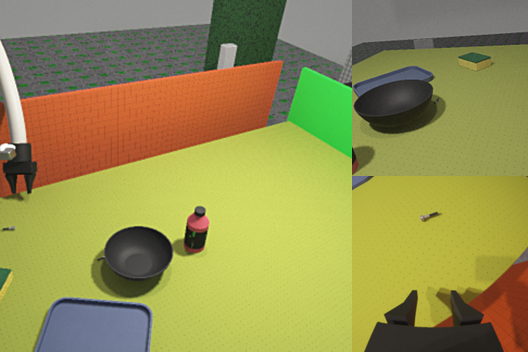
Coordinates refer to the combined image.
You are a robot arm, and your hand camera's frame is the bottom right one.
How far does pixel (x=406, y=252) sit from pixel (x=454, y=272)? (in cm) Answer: Approx. 8.5 centimeters
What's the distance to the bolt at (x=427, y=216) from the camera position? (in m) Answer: Approx. 0.172 meters
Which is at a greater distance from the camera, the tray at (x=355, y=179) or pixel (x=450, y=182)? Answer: The tray at (x=355, y=179)
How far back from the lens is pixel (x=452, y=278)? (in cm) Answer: Approx. 16.2 centimeters
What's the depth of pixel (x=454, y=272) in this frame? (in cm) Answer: Approx. 16.3 centimeters
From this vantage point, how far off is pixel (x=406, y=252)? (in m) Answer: Approx. 0.176 meters
